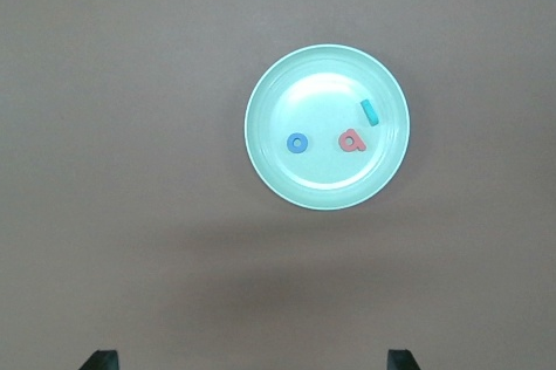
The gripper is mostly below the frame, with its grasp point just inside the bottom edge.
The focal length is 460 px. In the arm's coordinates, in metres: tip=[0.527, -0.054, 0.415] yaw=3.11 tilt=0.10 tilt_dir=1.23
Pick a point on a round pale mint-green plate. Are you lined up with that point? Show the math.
Round pale mint-green plate: pixel (324, 90)
Going straight down, the gripper lands at: (285, 178)
Offset right in the picture ~ 0.050 m
Offset up in the picture ~ 0.105 m
Picture right, in the arm's axes = (cos(yaw), sin(yaw)) = (cos(3.11), sin(3.11)) = (-1.000, 0.032)
Picture up, in the arm's axes = (-sin(yaw), cos(yaw)) = (-0.032, -1.000)
Move = offset right * picture right + offset up * picture up = 0.050 * (-1.000, 0.032) + 0.105 * (-0.032, -1.000) = (-0.053, -0.103) m
Target = tip + move = (0.527, -0.054) + (-0.053, -0.103) = (0.474, -0.157) m
Length of the move = sqrt((-0.053)**2 + (-0.103)**2) = 0.116 m
Lined up (within 0.02 m)? 0.116 >= 0.02, so no
